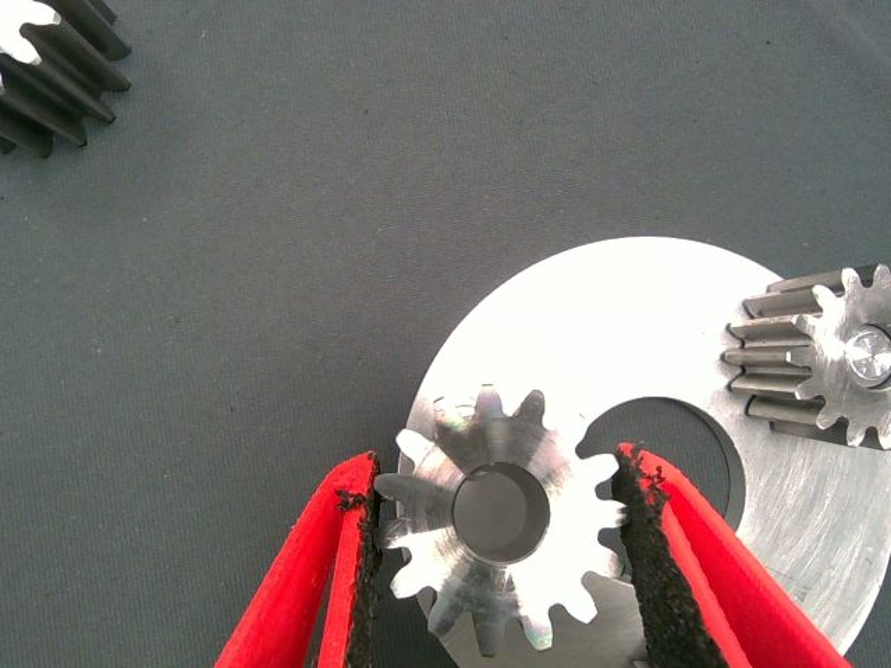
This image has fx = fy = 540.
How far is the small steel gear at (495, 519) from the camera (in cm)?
8.5
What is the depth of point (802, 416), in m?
0.13
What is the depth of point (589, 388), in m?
0.15
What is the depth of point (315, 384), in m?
0.15
